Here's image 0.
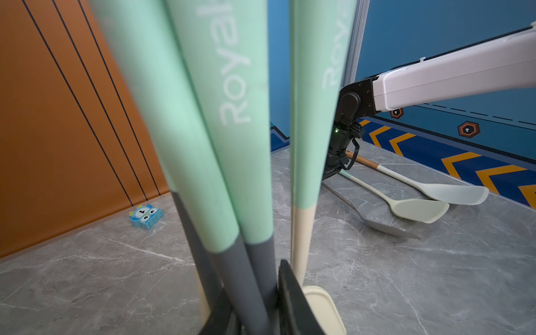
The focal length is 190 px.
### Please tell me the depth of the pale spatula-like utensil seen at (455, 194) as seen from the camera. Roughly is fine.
Approximately 476 mm.

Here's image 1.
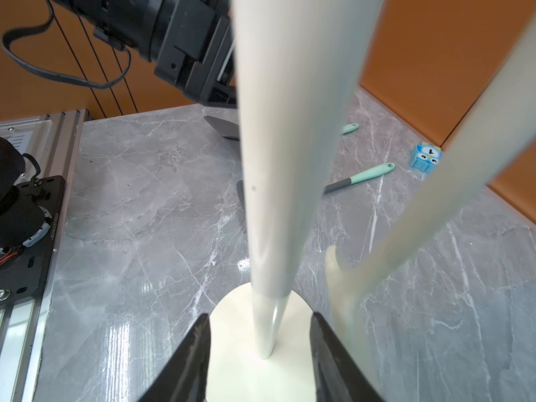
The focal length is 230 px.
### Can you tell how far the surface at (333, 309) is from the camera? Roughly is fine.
Approximately 282 mm.

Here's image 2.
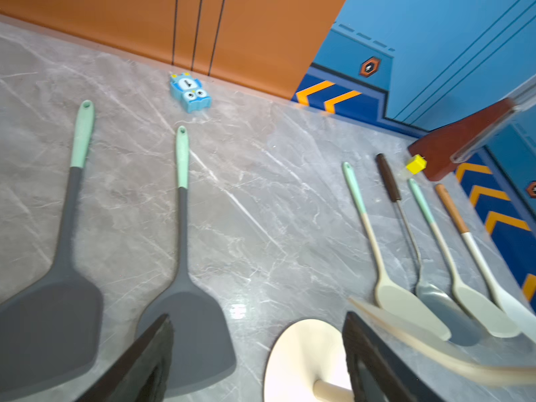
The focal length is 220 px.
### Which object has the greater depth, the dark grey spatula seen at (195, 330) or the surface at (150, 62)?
The surface at (150, 62).

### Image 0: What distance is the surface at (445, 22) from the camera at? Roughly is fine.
Approximately 521 mm.

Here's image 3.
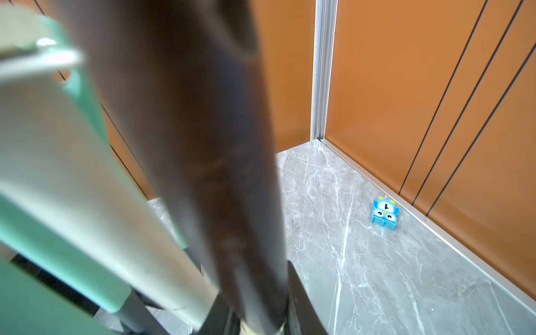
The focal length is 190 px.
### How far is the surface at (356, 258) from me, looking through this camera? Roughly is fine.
Approximately 383 mm.

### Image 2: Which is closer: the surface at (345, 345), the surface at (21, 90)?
The surface at (345, 345).

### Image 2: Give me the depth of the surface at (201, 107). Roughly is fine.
Approximately 392 mm.

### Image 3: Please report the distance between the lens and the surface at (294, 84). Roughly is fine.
Approximately 622 mm.

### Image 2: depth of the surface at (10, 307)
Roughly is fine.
Approximately 192 mm.

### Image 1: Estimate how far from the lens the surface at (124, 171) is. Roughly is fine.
Approximately 398 mm.

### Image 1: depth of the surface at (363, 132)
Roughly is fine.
Approximately 516 mm.

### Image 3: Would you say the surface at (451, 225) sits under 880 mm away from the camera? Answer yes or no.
Yes.

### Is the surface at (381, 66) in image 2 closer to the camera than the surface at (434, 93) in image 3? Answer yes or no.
No.

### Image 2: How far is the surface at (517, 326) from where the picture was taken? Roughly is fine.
Approximately 413 mm.

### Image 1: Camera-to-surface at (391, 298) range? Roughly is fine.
Approximately 300 mm.

